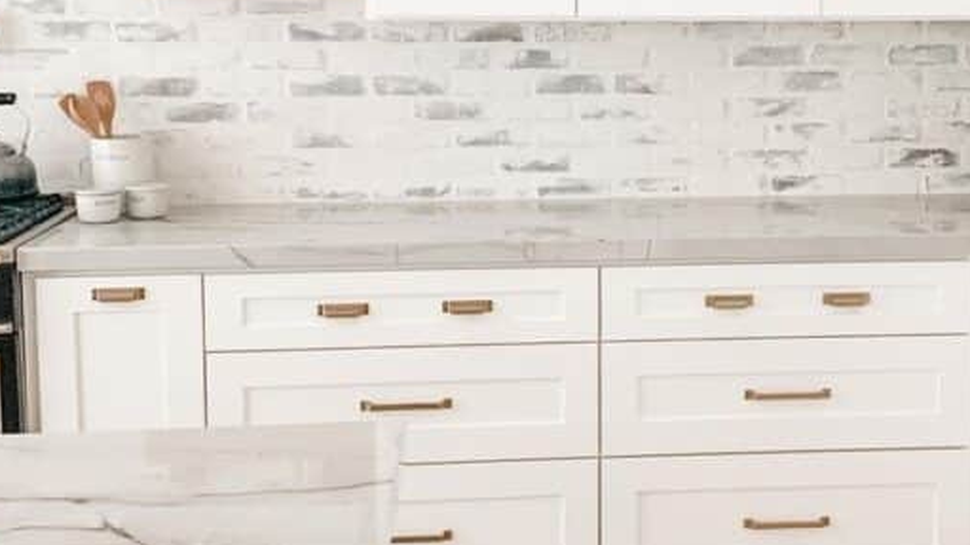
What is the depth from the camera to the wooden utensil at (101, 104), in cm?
355.2
